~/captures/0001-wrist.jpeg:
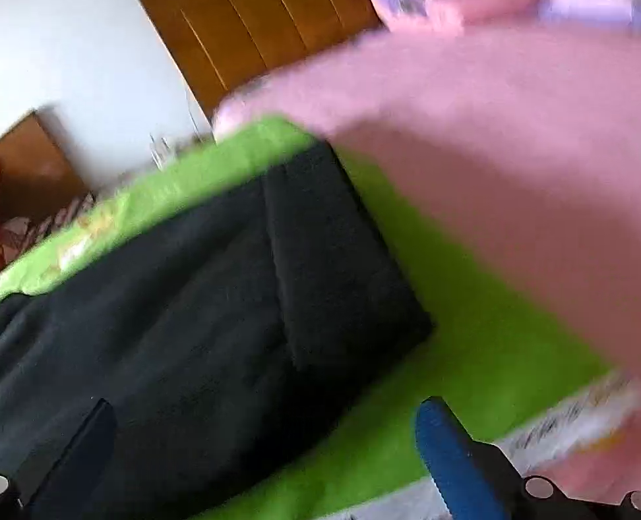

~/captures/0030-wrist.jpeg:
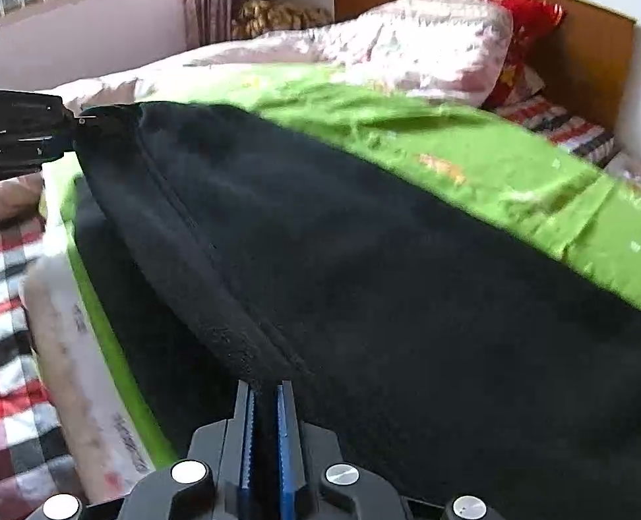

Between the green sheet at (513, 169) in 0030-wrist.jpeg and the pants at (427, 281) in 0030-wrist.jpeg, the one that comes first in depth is the pants.
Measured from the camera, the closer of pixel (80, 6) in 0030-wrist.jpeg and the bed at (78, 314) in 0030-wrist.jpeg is the bed at (78, 314) in 0030-wrist.jpeg.
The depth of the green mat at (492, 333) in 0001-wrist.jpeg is 0.16 metres.
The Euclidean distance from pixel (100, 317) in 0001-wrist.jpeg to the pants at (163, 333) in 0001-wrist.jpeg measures 0.07 metres.
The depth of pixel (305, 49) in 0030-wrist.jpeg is 1.30 metres.
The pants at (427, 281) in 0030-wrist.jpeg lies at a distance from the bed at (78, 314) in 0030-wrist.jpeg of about 0.20 metres.
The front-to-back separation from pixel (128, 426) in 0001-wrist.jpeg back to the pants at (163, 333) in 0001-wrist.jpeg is 0.05 metres.
